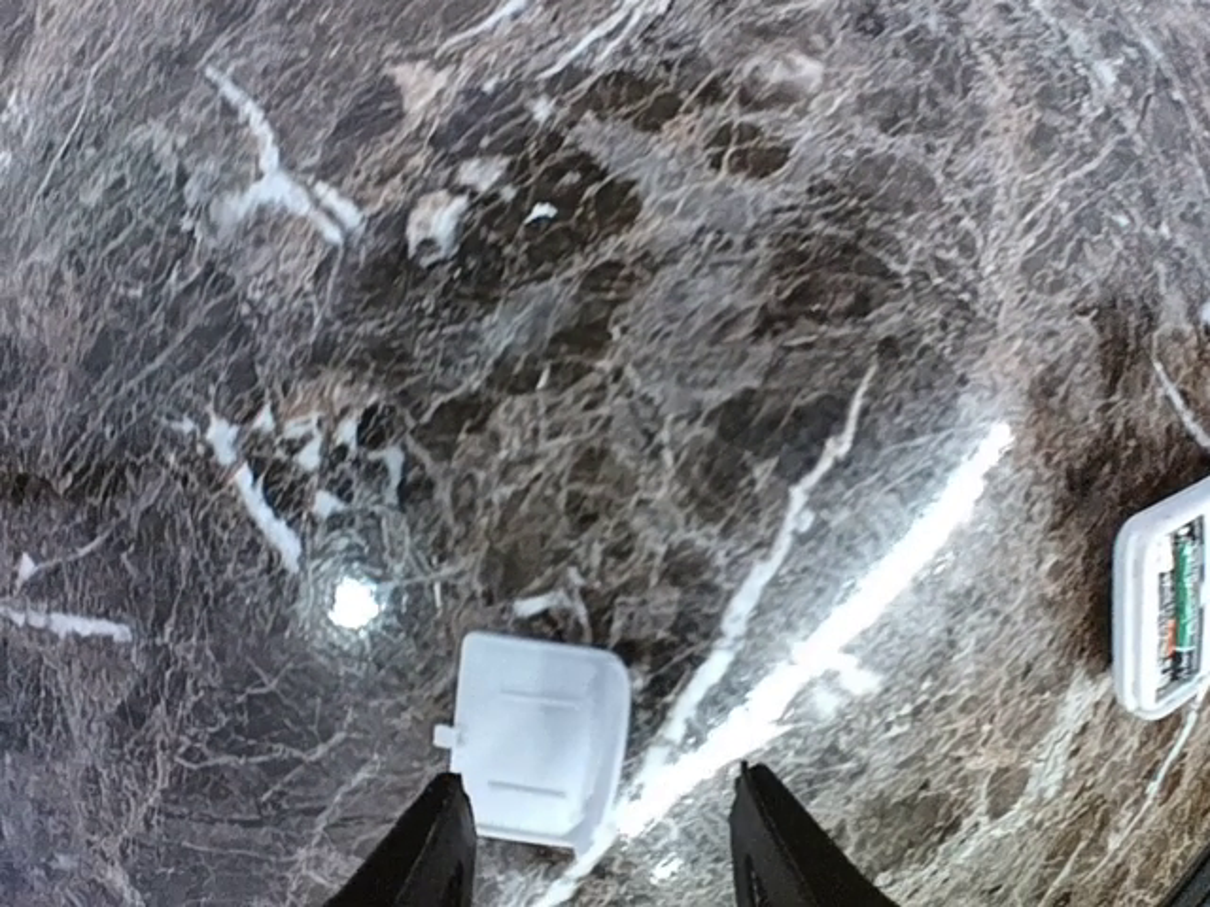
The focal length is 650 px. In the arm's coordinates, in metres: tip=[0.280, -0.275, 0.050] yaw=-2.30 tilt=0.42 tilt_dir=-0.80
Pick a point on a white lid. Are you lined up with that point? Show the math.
White lid: pixel (535, 741)
Spot straight below the gripper: (597, 712)
Gap right in the image ≈ -0.013 m
Gap up in the image ≈ -0.006 m
Image right, in the arm's axes = (cos(yaw), sin(yaw)) = (cos(-2.30), sin(-2.30)) = (-0.666, -0.746)
Image up, in the arm's axes = (-sin(yaw), cos(yaw)) = (0.746, -0.666)
Move = gap right × image right + gap up × image up = -0.013 × (-0.666, -0.746) + (-0.006) × (0.746, -0.666) = (0.004, 0.014) m
Goal = tip + move = (0.280, -0.275) + (0.004, 0.014) = (0.284, -0.261) m
Distance to move = √(0.004² + 0.014²) = 0.015 m
Lined up (within 0.02 m)? 0.015 < 0.02, so yes
